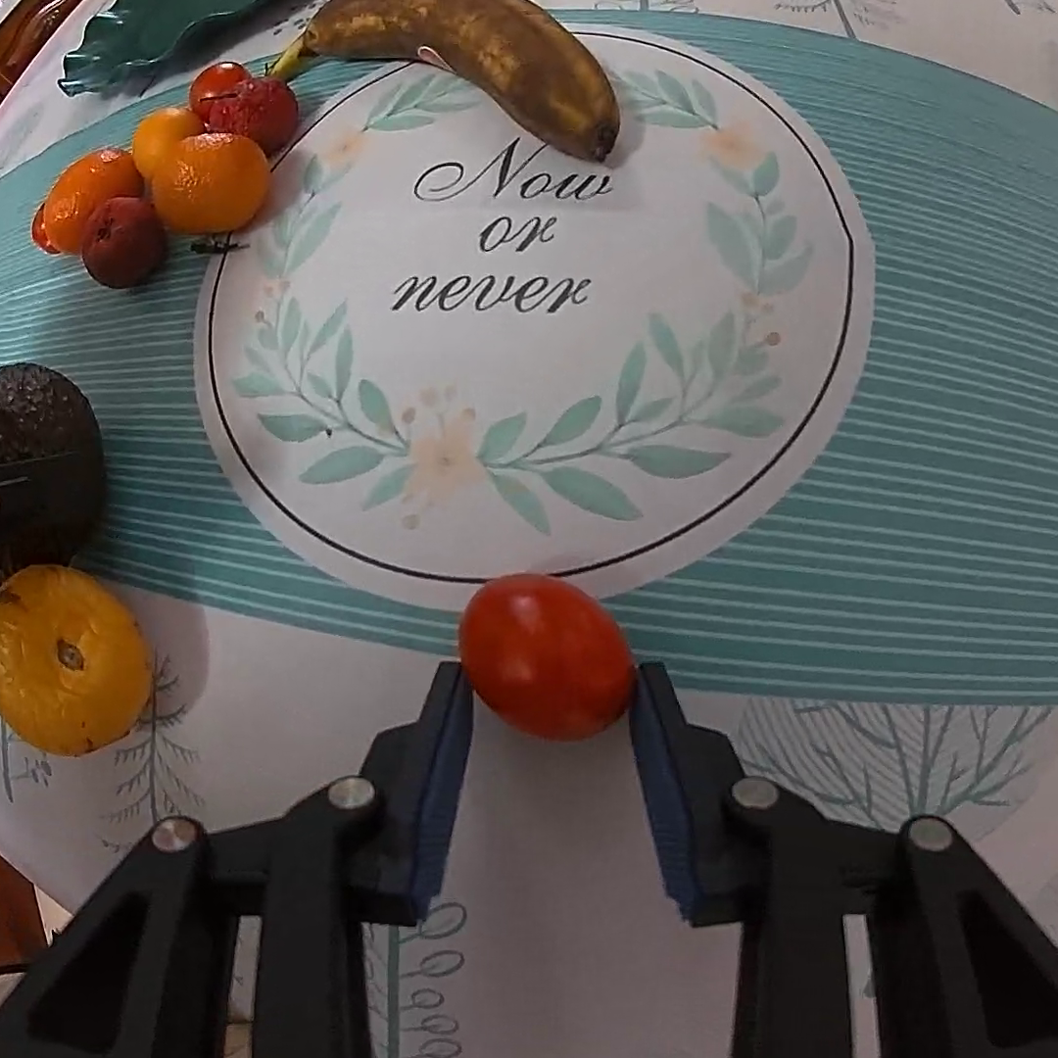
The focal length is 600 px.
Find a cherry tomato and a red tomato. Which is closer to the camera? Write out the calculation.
Cherry tomato: pixel (223, 76), depth ~ 15.8 cm
Red tomato: pixel (545, 655), depth ~ 10.5 cm
Depths: 10.5 < 15.8
Answer: red tomato
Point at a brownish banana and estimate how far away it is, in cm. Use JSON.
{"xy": [474, 27], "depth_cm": 13.1}
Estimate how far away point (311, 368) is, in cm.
15.3
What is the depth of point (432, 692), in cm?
10.7
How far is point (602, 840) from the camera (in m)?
0.125
